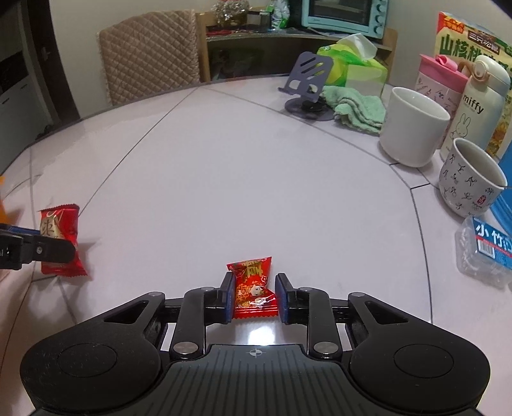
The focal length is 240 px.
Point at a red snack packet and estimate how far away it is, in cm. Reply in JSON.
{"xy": [255, 301], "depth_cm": 14.0}
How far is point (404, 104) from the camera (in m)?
0.21
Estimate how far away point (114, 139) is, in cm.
31.5
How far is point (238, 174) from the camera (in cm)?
25.2
